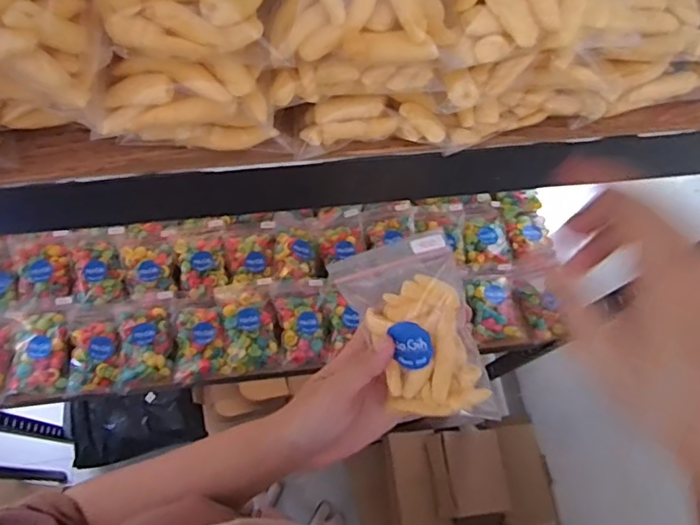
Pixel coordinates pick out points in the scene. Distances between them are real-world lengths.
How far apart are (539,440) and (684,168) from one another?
113.3 centimetres

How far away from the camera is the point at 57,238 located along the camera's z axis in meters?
0.714

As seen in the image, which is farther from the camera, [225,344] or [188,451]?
[225,344]

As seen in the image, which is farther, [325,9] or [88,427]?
[88,427]

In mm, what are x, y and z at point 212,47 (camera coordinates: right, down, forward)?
(-50, -78, 190)

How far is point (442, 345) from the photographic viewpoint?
0.316 m

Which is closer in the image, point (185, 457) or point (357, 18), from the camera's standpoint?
point (357, 18)

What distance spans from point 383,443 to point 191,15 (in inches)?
49.85

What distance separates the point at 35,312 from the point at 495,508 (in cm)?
99.9

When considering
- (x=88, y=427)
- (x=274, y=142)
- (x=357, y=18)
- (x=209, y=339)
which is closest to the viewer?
(x=357, y=18)

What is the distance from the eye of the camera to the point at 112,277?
70.8 centimetres

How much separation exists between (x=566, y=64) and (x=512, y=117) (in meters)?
0.037

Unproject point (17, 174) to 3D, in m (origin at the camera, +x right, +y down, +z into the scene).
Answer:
(-0.147, -0.039, 0.228)

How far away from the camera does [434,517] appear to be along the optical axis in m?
1.179

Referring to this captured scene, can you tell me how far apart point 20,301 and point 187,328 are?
0.740 feet

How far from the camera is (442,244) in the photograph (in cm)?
30.5

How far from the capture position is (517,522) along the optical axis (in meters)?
1.300

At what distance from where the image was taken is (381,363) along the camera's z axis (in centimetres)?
32.0

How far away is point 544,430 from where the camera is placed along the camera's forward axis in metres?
1.320

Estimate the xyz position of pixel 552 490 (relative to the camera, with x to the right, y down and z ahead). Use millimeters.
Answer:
(456, 515, 1277)

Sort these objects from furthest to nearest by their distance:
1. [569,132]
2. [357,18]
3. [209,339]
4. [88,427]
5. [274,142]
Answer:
1. [88,427]
2. [209,339]
3. [569,132]
4. [274,142]
5. [357,18]

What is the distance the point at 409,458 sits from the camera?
126.1 centimetres

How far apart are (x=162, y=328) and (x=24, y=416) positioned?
2.099ft
